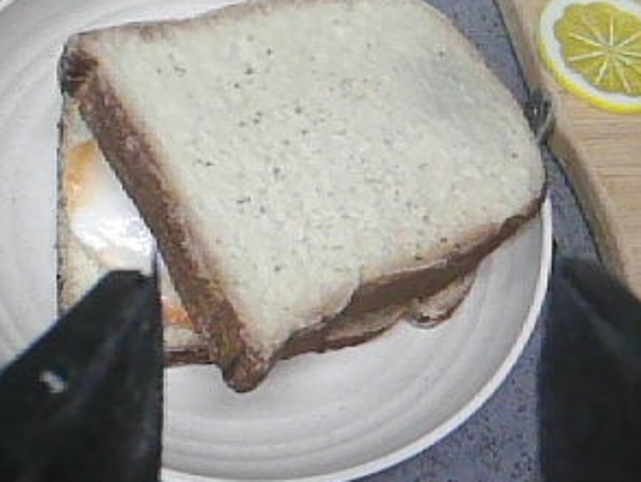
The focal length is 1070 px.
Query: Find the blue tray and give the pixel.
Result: Blue tray not found.
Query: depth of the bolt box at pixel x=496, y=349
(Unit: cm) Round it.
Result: Not in frame.
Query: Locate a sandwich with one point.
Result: x=284, y=179
